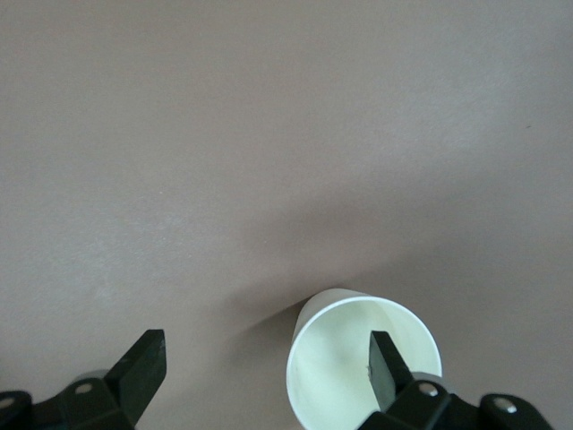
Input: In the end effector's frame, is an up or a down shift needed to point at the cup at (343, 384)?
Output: Shift down.
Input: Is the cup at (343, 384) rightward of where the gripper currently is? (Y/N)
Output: Y
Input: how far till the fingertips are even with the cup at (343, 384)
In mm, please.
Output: I'd say 68 millimetres.
